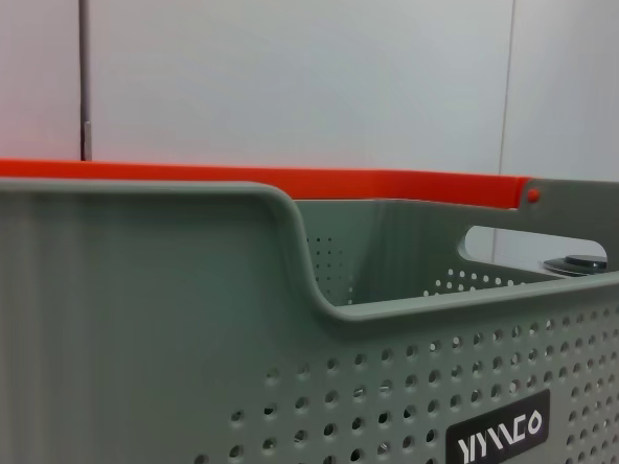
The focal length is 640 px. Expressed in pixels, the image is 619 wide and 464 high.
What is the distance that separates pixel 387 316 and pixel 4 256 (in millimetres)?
103

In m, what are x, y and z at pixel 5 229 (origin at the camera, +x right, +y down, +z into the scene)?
(-0.068, -0.001, 0.144)

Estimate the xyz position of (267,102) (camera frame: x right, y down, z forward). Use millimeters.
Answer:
(-31, -95, 470)

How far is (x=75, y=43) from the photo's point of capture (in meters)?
0.39

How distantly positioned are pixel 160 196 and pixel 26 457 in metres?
0.07

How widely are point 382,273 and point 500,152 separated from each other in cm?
20.5

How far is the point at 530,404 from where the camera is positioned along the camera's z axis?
24.3 centimetres

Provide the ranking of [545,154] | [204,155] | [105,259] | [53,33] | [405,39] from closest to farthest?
1. [105,259]
2. [53,33]
3. [204,155]
4. [405,39]
5. [545,154]

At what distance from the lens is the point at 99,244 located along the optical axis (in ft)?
0.49

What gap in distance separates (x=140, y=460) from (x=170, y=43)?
0.32 metres

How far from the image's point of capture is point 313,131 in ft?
1.63

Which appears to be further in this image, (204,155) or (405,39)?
(405,39)

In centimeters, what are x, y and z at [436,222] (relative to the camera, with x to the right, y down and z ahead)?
(9.8, -0.8, 49.2)

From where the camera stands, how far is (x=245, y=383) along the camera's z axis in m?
0.17

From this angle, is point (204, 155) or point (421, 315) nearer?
point (421, 315)

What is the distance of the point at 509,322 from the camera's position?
230 millimetres

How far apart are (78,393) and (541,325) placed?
0.17 meters

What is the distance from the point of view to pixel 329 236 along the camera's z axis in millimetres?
493

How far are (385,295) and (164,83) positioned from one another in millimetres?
234

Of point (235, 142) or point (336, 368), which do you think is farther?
point (235, 142)

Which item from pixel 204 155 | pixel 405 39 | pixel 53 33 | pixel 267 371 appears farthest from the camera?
pixel 405 39

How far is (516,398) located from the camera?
0.24 metres

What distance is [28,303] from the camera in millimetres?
148
